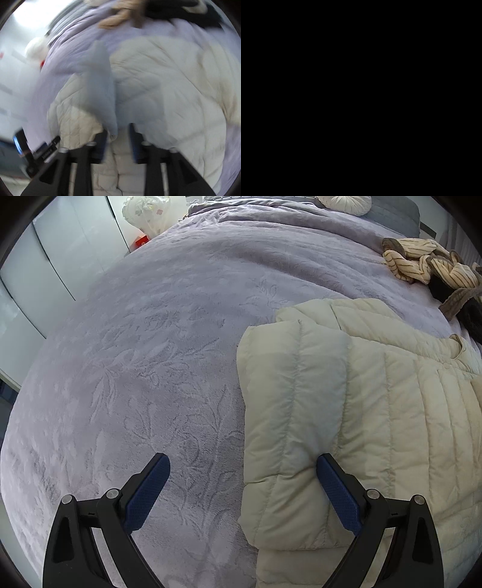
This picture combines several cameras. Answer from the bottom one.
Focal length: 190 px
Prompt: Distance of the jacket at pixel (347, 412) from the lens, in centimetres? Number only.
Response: 10.2

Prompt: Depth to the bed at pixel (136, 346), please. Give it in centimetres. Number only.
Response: 19.8

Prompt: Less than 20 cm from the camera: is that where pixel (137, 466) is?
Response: yep

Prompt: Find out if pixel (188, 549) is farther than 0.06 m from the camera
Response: yep

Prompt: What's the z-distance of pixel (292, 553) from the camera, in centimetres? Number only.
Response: 8.4

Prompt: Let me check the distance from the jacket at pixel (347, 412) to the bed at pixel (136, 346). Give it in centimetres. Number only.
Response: 23.2

